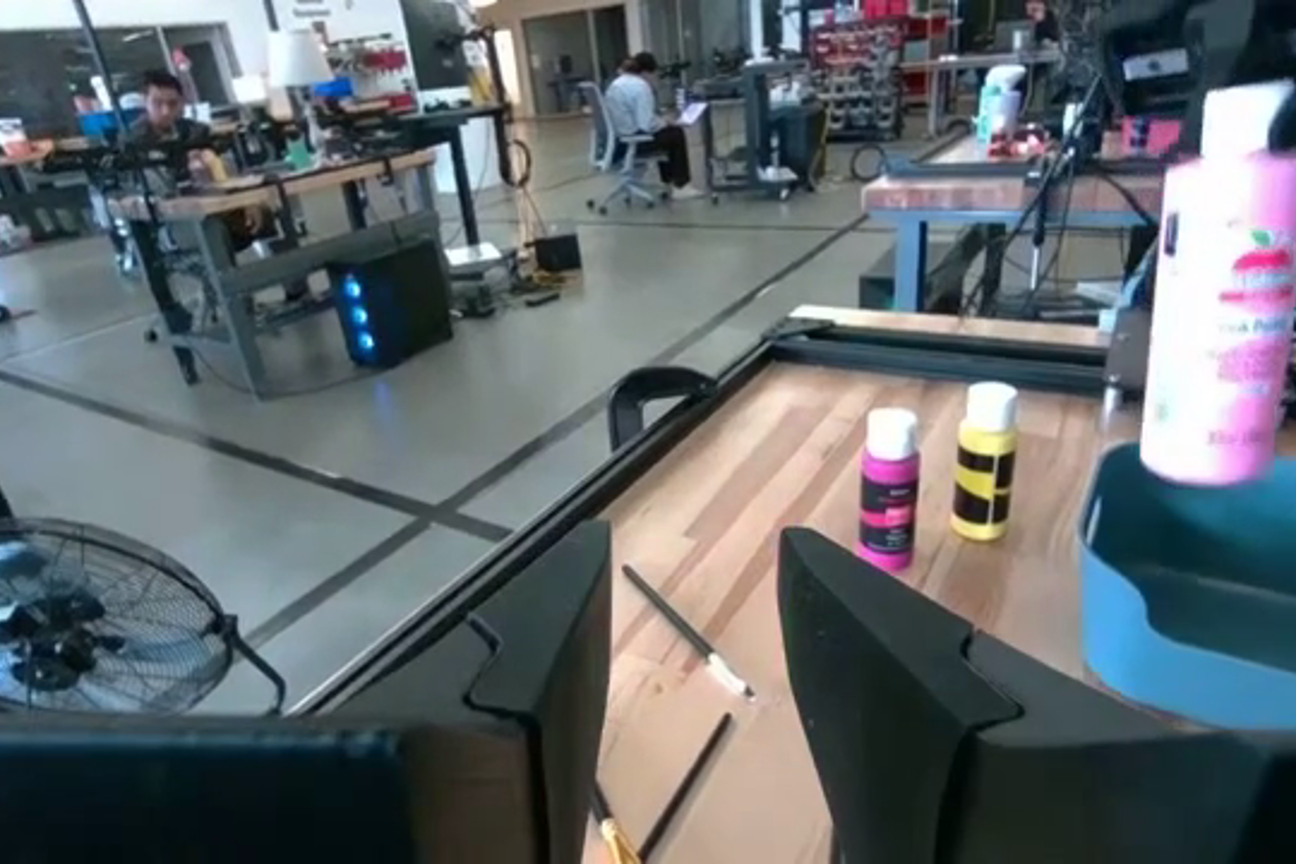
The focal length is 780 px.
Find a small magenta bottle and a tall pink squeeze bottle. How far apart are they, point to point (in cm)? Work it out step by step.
Small magenta bottle: at (891, 454), depth ≈ 44.8 cm
Tall pink squeeze bottle: at (1237, 212), depth ≈ 30.2 cm
Difference across the image ≈ 13.1 cm
Depth difference = 44.8 − 30.2 = 14.6 cm
Distance = √(difference across the image² + depth difference²) = √(13.1² + 14.6²) = 19.6 cm
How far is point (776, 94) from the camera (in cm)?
542.7
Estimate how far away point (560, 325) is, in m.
3.833
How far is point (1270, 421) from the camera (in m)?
0.327
